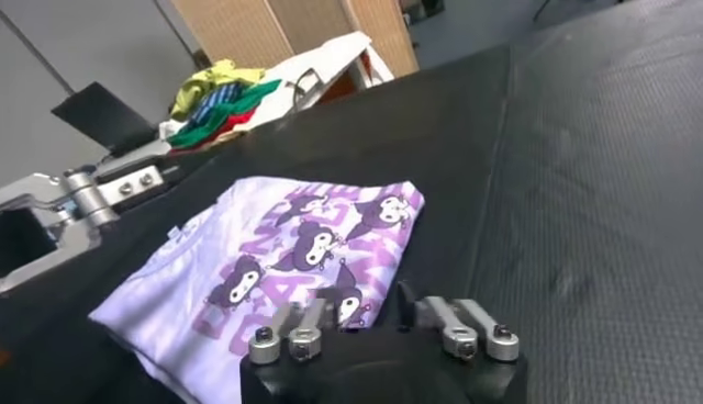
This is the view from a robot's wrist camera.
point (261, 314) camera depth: 25 centimeters
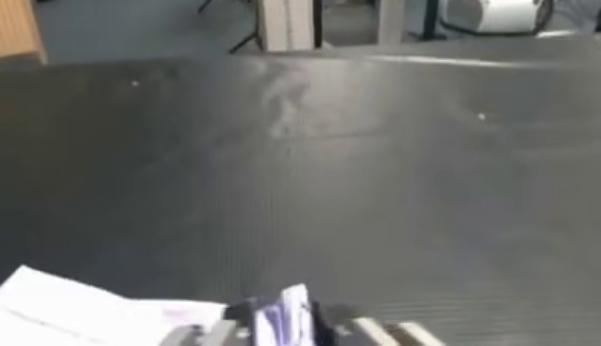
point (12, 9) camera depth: 226 centimeters
